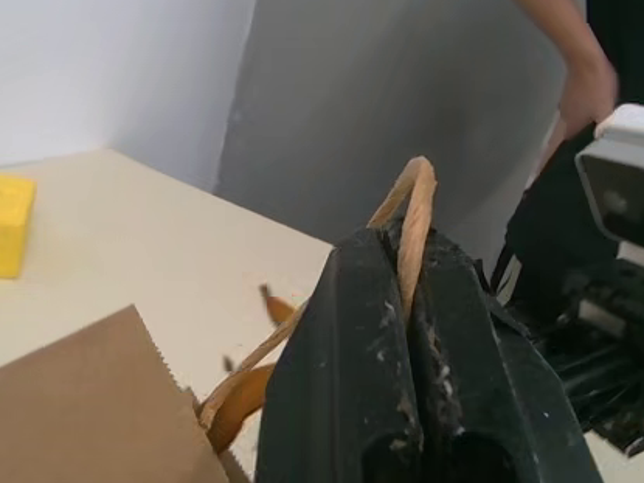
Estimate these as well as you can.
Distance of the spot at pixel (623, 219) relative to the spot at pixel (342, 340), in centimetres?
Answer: 19.0 centimetres
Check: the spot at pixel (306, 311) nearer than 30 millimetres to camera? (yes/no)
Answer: no
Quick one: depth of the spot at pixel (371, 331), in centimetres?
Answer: 6.6 centimetres
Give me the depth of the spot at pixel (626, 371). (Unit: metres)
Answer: 0.211 metres
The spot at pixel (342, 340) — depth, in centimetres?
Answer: 6.6 centimetres
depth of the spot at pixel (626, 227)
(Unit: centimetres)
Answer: 22.2 centimetres
